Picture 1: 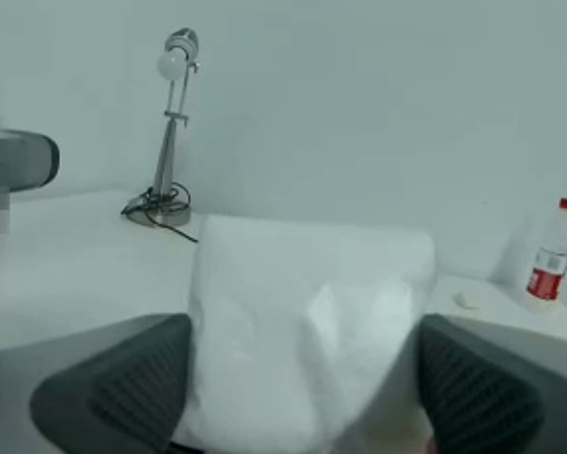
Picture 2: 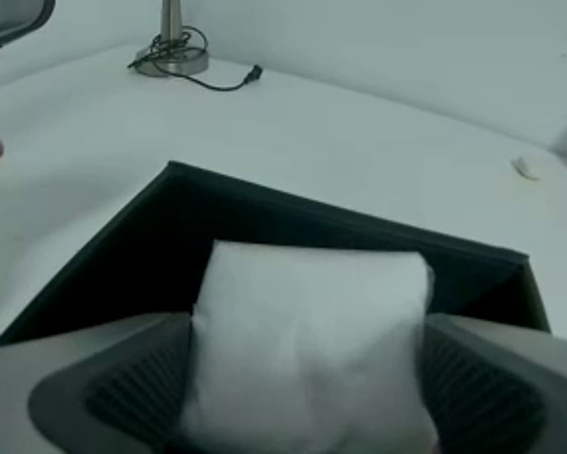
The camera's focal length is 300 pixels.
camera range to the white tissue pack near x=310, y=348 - 3.5 inches.
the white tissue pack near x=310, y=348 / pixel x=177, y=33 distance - 24.0 inches.
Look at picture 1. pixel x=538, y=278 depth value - 18.5 inches.
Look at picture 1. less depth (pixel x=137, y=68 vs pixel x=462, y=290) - Pixel x=462, y=290.
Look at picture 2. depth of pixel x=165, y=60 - 19.2 inches.
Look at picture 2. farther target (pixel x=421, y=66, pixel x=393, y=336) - Pixel x=421, y=66.
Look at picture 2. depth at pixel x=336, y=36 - 19.4 inches.
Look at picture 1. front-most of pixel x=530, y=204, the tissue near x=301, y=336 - The tissue near x=301, y=336.
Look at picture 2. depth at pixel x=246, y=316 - 3.8 inches.
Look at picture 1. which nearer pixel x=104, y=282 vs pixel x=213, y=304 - Pixel x=213, y=304.
